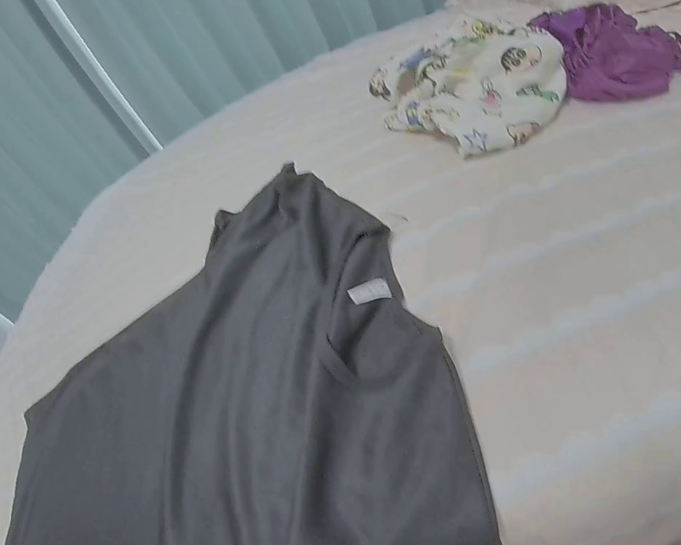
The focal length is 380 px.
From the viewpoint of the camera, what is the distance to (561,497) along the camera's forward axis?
0.15 m

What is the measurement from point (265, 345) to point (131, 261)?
0.48 m

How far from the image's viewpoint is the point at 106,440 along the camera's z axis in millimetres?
352

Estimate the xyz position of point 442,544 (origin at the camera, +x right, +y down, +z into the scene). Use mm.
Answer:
(46, 131, 147)

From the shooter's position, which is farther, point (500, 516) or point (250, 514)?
point (250, 514)

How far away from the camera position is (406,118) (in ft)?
1.59

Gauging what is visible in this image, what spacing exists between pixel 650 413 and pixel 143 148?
6.555ft

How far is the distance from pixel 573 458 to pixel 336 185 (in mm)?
403

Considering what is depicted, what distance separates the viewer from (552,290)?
239mm

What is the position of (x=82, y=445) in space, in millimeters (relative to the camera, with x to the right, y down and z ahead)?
(-306, 174, 372)

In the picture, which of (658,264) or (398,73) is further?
(398,73)

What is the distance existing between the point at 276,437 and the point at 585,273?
25.1cm

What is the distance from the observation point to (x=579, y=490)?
15.1cm

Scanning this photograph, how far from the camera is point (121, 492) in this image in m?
0.29

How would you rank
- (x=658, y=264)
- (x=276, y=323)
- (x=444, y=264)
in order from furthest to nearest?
(x=276, y=323), (x=444, y=264), (x=658, y=264)

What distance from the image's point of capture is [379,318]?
28.5 centimetres

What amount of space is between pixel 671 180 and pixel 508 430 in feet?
0.91

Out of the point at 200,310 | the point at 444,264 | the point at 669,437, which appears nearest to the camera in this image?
the point at 669,437

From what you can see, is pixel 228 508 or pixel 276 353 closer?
pixel 228 508

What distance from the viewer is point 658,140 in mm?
308

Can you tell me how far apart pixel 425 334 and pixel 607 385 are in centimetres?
12.3

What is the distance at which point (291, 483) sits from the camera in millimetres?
221

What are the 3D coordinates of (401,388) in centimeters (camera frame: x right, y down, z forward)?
(3.8, 7.3, 23.1)
